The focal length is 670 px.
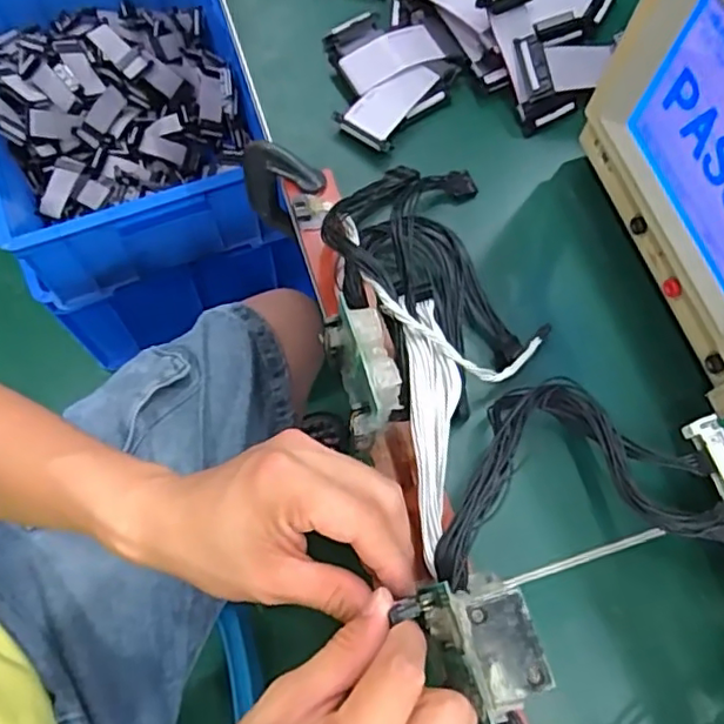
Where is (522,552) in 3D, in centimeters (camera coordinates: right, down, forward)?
(8.5, 10.2, 35.5)

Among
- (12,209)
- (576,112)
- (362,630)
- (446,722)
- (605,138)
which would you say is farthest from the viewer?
(12,209)

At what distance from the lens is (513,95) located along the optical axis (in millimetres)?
452

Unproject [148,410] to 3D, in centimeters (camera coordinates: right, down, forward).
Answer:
(-17.9, 4.1, 56.2)

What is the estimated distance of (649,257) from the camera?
1.299 feet

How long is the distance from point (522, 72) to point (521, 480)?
0.884ft

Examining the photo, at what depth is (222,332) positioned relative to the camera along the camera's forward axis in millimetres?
627

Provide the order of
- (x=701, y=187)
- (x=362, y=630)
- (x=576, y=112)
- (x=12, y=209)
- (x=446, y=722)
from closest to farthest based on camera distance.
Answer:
(x=446, y=722) → (x=362, y=630) → (x=701, y=187) → (x=576, y=112) → (x=12, y=209)

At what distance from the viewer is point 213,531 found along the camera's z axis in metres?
0.299

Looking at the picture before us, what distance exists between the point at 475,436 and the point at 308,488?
126 millimetres

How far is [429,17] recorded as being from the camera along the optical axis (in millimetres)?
463

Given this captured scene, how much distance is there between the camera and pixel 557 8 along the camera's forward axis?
0.486 metres

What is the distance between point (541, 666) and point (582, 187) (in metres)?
0.302

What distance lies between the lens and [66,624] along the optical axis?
1.501 feet

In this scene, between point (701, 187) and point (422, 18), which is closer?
point (701, 187)

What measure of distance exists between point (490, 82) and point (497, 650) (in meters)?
0.358

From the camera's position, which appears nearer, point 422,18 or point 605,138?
point 605,138

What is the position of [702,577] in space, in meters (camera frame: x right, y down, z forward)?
(0.181, 0.115, 0.355)

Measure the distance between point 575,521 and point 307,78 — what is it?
341mm

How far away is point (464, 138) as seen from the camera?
0.454 meters

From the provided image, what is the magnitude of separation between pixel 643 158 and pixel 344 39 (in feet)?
0.726

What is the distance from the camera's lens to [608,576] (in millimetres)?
356
